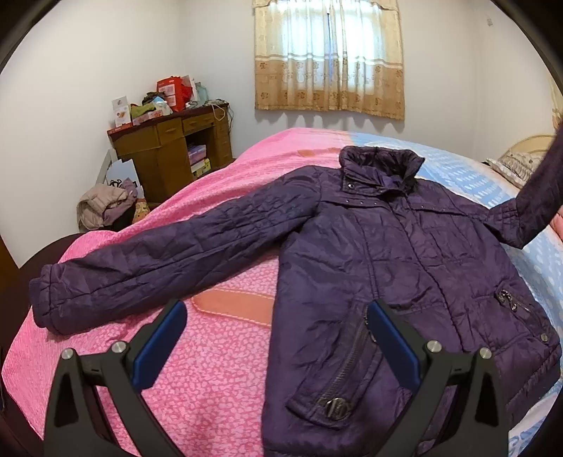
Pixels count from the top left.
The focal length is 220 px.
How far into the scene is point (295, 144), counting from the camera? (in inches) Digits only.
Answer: 28.5
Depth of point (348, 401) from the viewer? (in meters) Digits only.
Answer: 0.103
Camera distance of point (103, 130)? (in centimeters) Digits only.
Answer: 105.8
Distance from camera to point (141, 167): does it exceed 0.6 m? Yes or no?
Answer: yes
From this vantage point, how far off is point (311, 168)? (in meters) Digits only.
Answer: 0.410
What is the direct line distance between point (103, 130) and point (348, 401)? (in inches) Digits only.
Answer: 72.3
